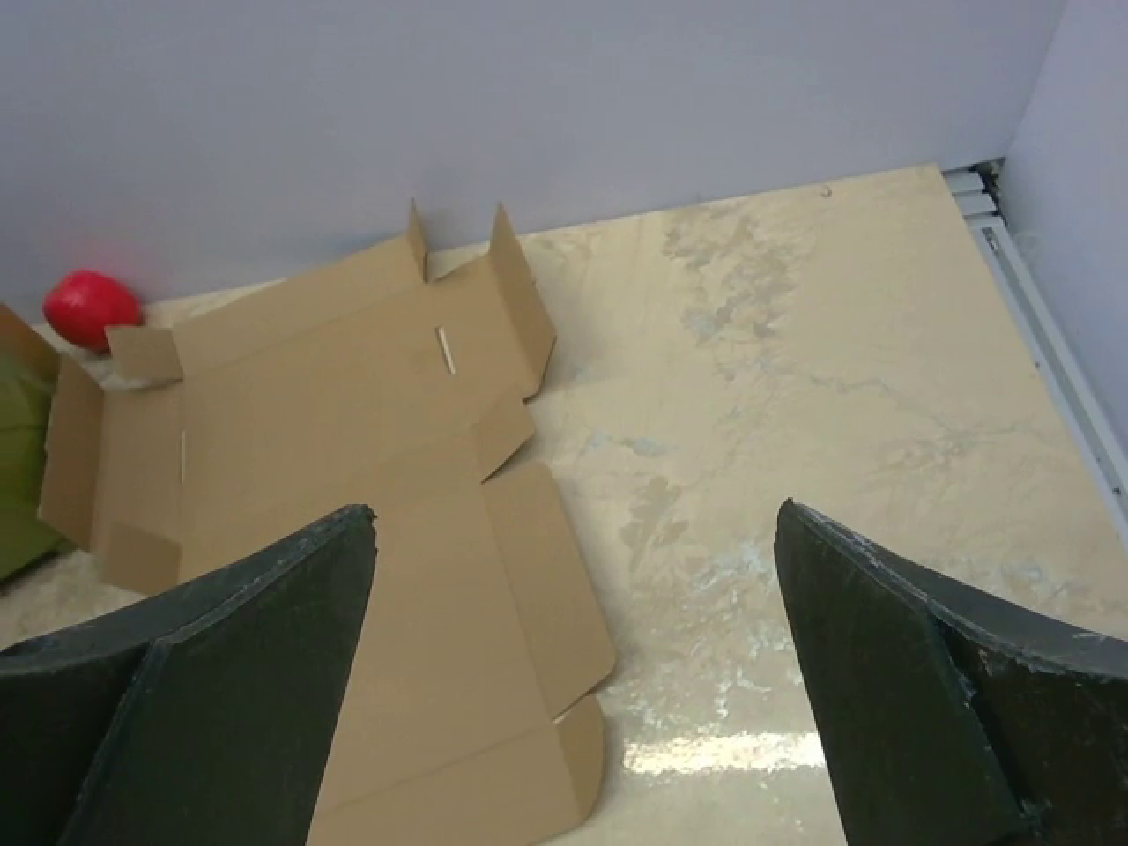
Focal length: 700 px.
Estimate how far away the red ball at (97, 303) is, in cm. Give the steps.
Real span ≈ 7.4 cm
Opposite edges: (63, 338), (118, 284)
Span in pixels = √((118 − 63)² + (338 − 284)²) = 77 px
Depth = focal length × real span / span in pixels = 700 × 7.4 / 77 = 67.3 cm
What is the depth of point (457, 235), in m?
0.68
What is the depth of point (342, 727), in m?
0.46
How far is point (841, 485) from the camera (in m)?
0.48
